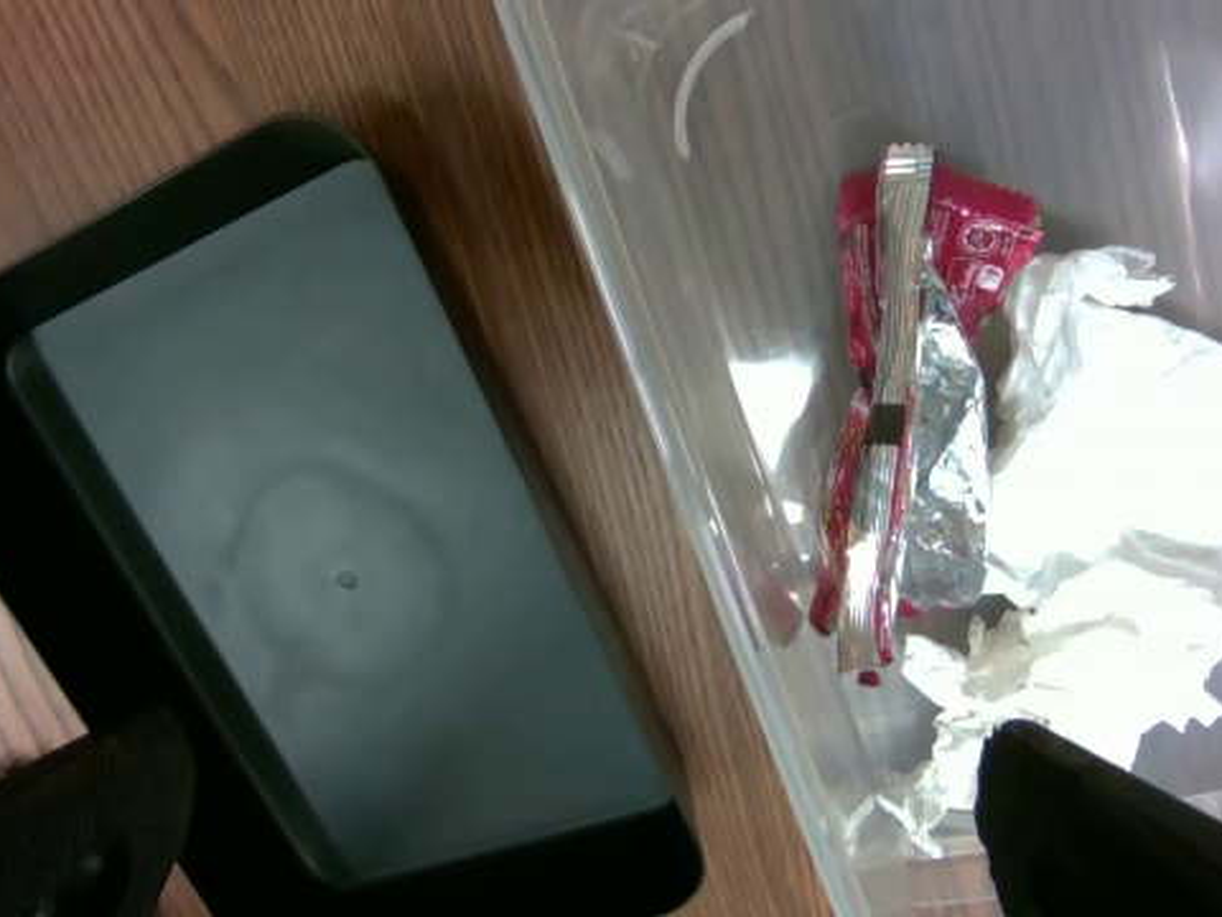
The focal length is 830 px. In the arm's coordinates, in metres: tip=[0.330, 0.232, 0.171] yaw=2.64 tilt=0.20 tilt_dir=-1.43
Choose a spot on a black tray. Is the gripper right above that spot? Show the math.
Black tray: at (334, 561)
Where the gripper would land: (651, 408)
Offset right in the image ≈ -0.113 m
Offset up in the image ≈ -0.063 m
Image right, in the arm's axes = (cos(yaw), sin(yaw)) = (cos(2.64), sin(2.64)) = (-0.877, 0.481)
Image up, in the arm's axes = (-sin(yaw), cos(yaw)) = (-0.481, -0.877)
Move = offset right × image right + offset up × image up = -0.113 × (-0.877, 0.481) + (-0.063) × (-0.481, -0.877) = (0.129, 0.001) m
Goal = tip + move = (0.330, 0.232) + (0.129, 0.001) = (0.459, 0.233) m
Distance to move = √(0.129² + 0.001²) = 0.129 m
Lined up (within 0.02 m)? 0.129 ≥ 0.02, so no
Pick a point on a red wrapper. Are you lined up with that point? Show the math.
Red wrapper: at (889, 383)
Where the gripper would land: (651, 408)
Offset right in the image ≈ 0.058 m
Offset up in the image ≈ 0.021 m
Image right, in the arm's axes = (cos(yaw), sin(yaw)) = (cos(2.64), sin(2.64)) = (-0.877, 0.481)
Image up, in the arm's axes = (-sin(yaw), cos(yaw)) = (-0.481, -0.877)
Move = offset right × image right + offset up × image up = 0.058 × (-0.877, 0.481) + 0.021 × (-0.481, -0.877) = (-0.061, 0.009) m
Goal = tip + move = (0.330, 0.232) + (-0.061, 0.009) = (0.269, 0.241) m
Distance to move = √((-0.061)² + 0.009²) = 0.062 m
Lined up (within 0.02 m)? 0.062 ≥ 0.02, so no
